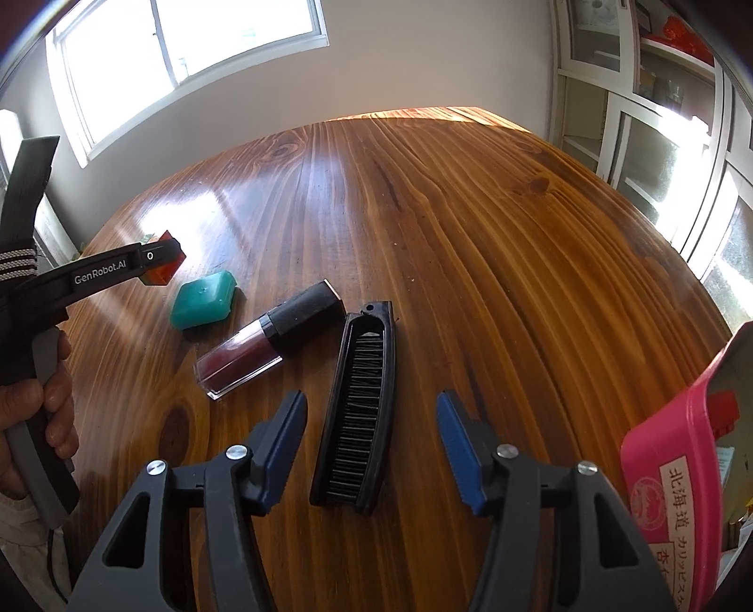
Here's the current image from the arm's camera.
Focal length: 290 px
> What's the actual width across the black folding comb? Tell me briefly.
The black folding comb has a width of 27 millimetres.
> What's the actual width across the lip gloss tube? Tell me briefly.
The lip gloss tube has a width of 26 millimetres.
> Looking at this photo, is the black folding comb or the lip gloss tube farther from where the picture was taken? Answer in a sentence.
Given the black folding comb and the lip gloss tube, the farther one from the lens is the lip gloss tube.
